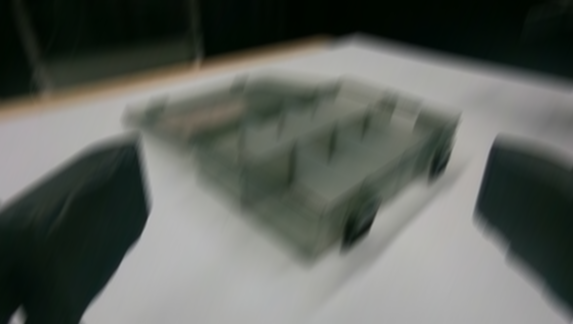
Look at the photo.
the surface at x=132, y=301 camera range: 17.6 cm.
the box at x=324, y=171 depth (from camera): 23.1 cm.
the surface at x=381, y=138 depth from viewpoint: 30.1 cm.
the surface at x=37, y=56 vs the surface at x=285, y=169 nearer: The surface at x=285, y=169.
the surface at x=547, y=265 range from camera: 7.5 cm.
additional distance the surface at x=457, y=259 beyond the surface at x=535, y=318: 3.3 cm.
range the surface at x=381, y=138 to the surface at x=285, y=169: 10.3 cm.
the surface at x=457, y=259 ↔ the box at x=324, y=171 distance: 10.1 cm.
